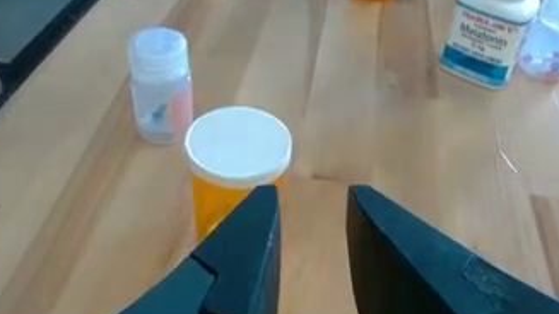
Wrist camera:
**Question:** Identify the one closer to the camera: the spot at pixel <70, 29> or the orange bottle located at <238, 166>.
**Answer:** orange bottle located at <238, 166>

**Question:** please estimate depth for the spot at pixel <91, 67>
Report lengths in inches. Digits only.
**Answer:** 15.1

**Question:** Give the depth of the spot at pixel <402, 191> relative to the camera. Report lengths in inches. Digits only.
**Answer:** 12.2

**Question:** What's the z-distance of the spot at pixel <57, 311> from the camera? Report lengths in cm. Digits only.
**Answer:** 24.3

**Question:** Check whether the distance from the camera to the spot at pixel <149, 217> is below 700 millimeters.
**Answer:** Yes

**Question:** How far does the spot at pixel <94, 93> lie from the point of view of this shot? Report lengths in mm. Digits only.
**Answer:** 361

